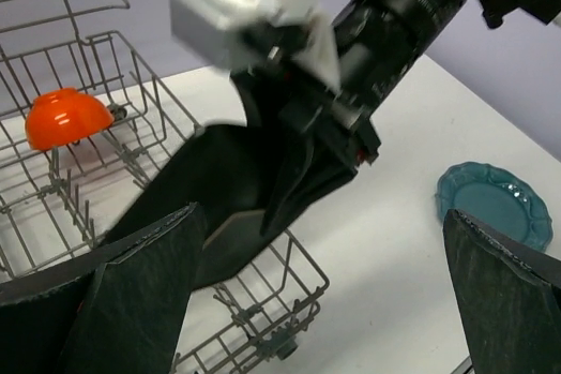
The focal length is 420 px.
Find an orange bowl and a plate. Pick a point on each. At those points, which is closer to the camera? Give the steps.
Orange bowl: at (66, 115), depth: about 55.2 cm
Plate: at (487, 192), depth: about 74.6 cm
Comparison: 55.2 < 74.6
Closer: orange bowl
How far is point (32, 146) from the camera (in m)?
0.555
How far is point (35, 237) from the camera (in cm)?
53.9
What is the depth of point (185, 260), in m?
0.132
